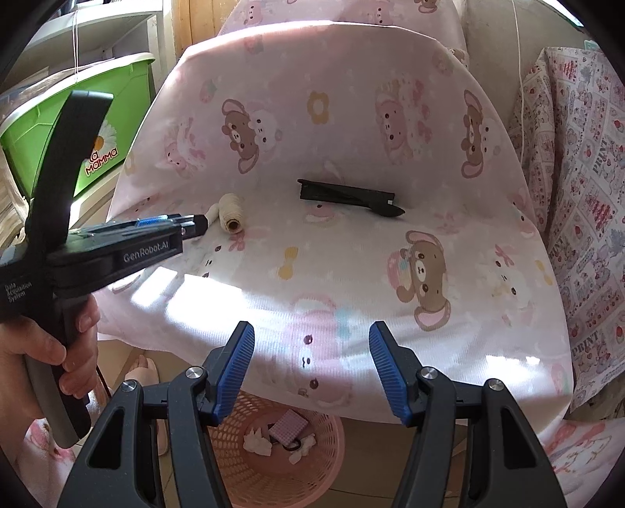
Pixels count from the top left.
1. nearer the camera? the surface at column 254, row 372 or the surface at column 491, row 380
surface at column 491, row 380
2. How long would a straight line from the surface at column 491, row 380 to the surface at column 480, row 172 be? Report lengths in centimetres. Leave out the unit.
23.6
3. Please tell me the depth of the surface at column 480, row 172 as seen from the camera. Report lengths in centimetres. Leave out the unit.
20.4
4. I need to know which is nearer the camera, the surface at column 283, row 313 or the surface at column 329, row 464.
surface at column 283, row 313
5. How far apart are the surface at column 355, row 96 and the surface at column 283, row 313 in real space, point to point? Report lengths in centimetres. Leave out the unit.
20.9
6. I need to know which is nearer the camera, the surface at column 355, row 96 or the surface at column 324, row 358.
surface at column 324, row 358
